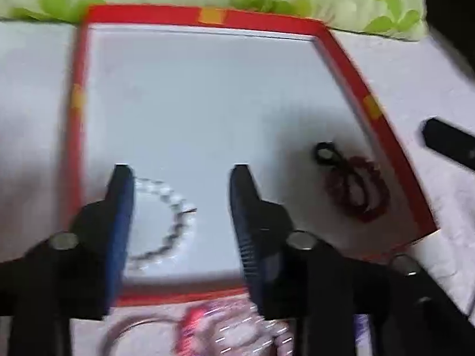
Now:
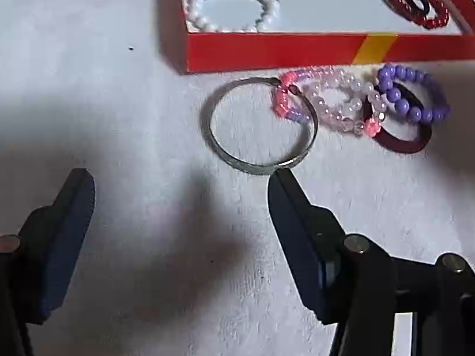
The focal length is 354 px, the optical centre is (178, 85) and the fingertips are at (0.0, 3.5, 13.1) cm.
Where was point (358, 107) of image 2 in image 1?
[264, 348]
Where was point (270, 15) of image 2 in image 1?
[183, 237]
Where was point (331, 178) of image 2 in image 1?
out of view
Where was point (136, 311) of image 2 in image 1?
out of view
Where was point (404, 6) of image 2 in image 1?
[342, 196]
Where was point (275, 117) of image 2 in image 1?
out of view
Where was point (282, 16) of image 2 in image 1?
[196, 234]
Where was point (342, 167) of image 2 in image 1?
out of view
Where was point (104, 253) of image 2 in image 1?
out of view
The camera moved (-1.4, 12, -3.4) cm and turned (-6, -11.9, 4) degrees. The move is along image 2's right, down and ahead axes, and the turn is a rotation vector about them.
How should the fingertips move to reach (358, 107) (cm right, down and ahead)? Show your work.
Same point in image 1: (264, 348)
Lens distortion: too large to triangulate
Depth ≈ 19.8 cm
Right of the camera ≈ 11.1 cm
Down from the camera ≈ 1.3 cm
From the fingertips = (right, down, depth) - fingertips = (11.1, 1.3, 19.8) - (0.0, 3.5, 13.1) = (11.1, -2.2, 6.7) cm
Between the fingers? no
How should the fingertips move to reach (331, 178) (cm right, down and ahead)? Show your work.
Same point in image 1: out of view, so can't triangulate
Depth ≈ 17.5 cm
Right of the camera ≈ 8.3 cm
Down from the camera ≈ 5.1 cm
From the fingertips = (right, down, depth) - fingertips = (8.3, 5.1, 17.5) - (0.0, 3.5, 13.1) = (8.3, 1.6, 4.4) cm
Between the fingers? no
